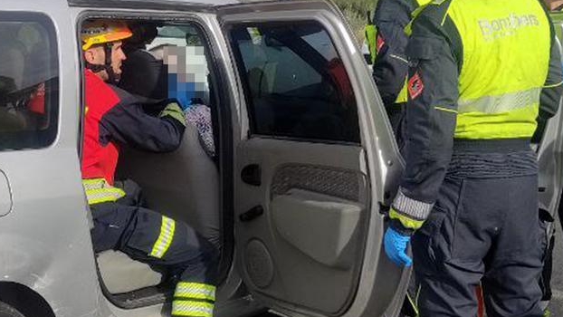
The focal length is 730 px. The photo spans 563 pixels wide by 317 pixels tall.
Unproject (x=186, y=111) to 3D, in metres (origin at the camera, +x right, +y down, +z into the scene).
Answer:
(-0.47, -0.23, 3.59)

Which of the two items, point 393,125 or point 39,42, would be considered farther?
point 393,125

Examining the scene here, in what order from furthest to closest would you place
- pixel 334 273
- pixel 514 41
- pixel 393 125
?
1. pixel 393 125
2. pixel 334 273
3. pixel 514 41

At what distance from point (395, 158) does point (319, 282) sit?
2.01ft

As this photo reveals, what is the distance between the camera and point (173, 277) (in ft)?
11.1

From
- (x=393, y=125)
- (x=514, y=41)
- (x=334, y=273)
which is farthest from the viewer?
(x=393, y=125)

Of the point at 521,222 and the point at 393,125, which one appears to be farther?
the point at 393,125

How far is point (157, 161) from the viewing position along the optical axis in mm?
3614

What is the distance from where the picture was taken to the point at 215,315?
3.29m

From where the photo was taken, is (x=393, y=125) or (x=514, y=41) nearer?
(x=514, y=41)

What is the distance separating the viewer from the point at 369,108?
9.11 ft

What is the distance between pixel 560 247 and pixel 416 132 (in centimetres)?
360

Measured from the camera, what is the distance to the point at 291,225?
3.04 m

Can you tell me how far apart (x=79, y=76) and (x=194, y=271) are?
3.30 feet

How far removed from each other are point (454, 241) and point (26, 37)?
1.69 meters

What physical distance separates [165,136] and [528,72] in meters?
1.59

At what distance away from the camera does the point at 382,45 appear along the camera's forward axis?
3.47 meters

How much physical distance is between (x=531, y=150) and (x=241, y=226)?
132cm

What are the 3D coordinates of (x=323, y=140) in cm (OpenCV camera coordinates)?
(17, -7, 298)

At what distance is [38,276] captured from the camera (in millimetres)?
2576

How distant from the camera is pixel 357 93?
2.79m

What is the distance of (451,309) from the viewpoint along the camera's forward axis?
2554mm

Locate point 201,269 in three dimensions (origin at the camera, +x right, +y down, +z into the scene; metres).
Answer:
(-0.35, 0.49, 3.23)
